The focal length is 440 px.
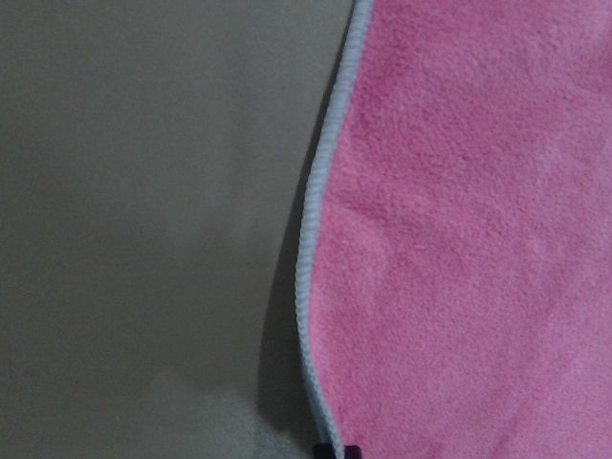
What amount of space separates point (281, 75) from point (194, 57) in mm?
29

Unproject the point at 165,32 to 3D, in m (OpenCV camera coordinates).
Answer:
(-0.043, -0.061, 0.135)

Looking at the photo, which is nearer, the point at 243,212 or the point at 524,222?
the point at 243,212

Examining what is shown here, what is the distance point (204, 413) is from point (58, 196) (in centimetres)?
8.8

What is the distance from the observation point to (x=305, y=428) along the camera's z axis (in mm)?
173

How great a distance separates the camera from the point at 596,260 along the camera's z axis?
8.42 inches

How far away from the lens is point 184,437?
0.156 metres

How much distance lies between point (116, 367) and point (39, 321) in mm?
28

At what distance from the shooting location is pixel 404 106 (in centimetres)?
16.5

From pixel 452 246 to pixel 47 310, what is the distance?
0.147 m

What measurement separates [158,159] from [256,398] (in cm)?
9.2

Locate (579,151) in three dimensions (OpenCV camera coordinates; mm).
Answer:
(123, -36, 199)

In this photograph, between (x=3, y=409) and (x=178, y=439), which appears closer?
(x=3, y=409)

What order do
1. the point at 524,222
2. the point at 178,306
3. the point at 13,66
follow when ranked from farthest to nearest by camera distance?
the point at 524,222 > the point at 178,306 > the point at 13,66

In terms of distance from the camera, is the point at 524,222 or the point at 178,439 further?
the point at 524,222

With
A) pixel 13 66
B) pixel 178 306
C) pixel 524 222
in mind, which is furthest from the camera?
pixel 524 222

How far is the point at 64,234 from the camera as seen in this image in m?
0.134

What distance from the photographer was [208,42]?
140 mm

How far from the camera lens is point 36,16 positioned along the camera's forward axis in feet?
0.404

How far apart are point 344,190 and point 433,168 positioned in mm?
39

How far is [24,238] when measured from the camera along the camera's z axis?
0.428 feet

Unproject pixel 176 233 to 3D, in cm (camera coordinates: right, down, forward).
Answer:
(-4.2, 0.1, 14.5)

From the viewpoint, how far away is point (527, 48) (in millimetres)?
181
